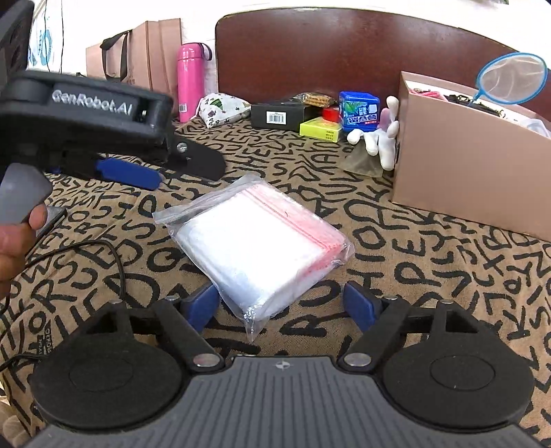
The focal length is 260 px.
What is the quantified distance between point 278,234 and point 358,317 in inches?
2.59

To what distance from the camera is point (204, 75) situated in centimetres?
51.4

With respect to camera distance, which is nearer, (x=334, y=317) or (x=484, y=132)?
(x=334, y=317)

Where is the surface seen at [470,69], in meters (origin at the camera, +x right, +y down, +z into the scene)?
(0.335, -0.276, 0.305)

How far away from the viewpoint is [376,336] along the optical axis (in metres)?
0.068

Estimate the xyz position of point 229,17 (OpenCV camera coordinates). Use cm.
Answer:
(-11.5, -44.8, 41.6)

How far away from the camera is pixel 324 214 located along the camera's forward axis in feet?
0.754

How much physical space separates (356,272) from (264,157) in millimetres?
216

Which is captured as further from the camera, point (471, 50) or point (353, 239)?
point (471, 50)

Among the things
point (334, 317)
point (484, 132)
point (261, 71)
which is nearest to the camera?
point (334, 317)

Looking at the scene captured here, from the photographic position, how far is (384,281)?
169 millimetres

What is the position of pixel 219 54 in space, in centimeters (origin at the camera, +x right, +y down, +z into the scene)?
(-14.2, -38.2, 47.6)

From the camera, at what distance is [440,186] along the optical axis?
0.719 ft

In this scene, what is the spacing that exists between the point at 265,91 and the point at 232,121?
10.1 cm

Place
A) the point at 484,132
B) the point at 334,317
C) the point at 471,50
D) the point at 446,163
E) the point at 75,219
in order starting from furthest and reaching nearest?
the point at 471,50 > the point at 75,219 > the point at 446,163 > the point at 484,132 > the point at 334,317

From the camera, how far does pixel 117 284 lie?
0.537 ft

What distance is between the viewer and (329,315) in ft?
0.479

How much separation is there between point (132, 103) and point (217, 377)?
0.290 feet

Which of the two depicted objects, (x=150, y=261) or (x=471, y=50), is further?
(x=471, y=50)

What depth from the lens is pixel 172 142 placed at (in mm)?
104

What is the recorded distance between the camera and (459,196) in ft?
0.705

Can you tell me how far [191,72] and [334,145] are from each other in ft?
1.246

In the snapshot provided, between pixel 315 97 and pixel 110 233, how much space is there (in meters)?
0.385
